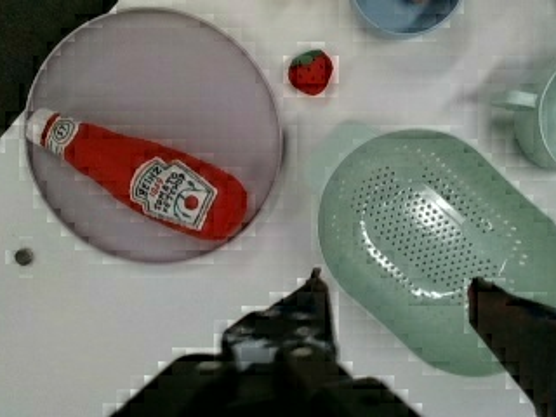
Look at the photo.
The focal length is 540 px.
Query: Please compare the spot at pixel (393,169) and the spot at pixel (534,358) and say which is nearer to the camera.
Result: The spot at pixel (534,358).
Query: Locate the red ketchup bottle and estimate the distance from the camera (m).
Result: (139,178), 0.490m
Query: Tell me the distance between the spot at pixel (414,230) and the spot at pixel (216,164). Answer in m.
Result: 0.210m.
